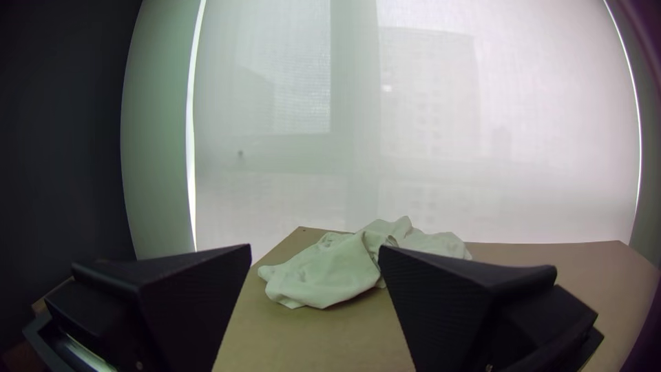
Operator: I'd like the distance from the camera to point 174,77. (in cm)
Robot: 70 centimeters.
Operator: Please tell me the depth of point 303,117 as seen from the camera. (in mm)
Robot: 580 millimeters.
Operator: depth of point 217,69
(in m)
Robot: 0.64 meters.
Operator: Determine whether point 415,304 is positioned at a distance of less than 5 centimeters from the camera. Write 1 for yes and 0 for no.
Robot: 0
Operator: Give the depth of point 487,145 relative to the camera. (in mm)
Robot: 462 millimeters.
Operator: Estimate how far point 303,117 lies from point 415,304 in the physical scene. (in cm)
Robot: 56 centimeters.
